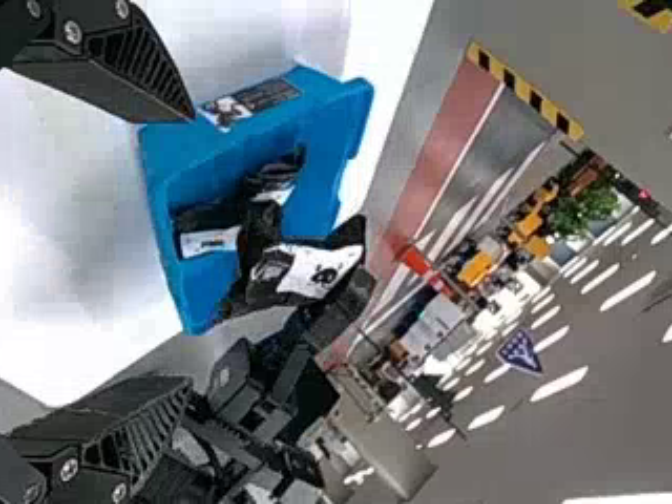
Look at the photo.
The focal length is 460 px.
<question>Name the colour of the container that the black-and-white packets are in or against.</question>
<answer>blue</answer>
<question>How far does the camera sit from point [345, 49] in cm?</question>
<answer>roughly 49.2 centimetres</answer>
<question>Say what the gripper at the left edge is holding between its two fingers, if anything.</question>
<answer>nothing</answer>
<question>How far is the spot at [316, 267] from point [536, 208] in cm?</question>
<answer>roughly 993.1 centimetres</answer>
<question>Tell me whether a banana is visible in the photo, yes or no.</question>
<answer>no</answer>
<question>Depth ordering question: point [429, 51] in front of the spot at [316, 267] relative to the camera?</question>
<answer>no</answer>
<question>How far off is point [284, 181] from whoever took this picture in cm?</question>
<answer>roughly 51.0 centimetres</answer>
